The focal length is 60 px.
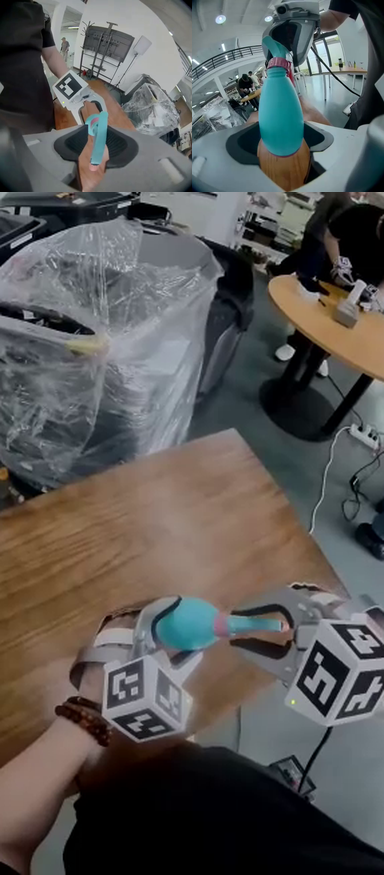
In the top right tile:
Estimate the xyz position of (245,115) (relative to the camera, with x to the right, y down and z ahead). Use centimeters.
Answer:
(-102.4, 48.1, 111.0)

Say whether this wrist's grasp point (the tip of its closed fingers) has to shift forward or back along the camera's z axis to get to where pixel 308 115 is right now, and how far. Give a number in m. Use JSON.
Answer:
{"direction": "forward", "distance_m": 0.224}

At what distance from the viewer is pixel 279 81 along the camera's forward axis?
0.09 m

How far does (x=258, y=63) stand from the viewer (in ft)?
11.24

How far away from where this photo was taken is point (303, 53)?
0.07m

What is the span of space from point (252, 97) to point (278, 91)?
4.647ft

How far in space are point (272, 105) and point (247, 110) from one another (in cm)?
297.6

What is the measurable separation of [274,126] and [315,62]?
4.66 meters

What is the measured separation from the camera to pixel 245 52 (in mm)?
2421

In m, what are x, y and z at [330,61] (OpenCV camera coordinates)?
(2.780, -2.130, 2.834)

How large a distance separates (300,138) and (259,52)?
474.6 cm

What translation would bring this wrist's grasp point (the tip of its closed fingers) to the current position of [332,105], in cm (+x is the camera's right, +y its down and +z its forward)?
(104.3, 18.4, 103.1)

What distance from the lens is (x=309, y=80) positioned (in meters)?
3.30

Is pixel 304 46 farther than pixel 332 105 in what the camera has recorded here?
No

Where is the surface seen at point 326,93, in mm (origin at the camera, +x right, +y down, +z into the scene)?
(986, -57, 1342)

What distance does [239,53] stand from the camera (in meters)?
2.19

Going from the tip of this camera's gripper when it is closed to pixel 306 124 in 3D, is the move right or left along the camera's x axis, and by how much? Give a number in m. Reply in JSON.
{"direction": "right", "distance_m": 0.037}

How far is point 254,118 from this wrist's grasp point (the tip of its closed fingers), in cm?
48.1

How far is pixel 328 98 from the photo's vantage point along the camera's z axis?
141.5 centimetres

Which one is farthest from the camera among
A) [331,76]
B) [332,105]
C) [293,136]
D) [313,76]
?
[313,76]

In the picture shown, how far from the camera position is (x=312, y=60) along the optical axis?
356.6 cm

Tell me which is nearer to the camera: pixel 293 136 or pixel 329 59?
pixel 293 136

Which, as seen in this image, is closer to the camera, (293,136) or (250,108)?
(293,136)

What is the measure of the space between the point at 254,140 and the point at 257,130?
1.9 cm

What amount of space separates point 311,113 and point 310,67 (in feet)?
14.86

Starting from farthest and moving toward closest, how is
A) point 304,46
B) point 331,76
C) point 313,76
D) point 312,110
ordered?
point 313,76, point 331,76, point 312,110, point 304,46

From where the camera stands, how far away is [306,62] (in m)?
3.90
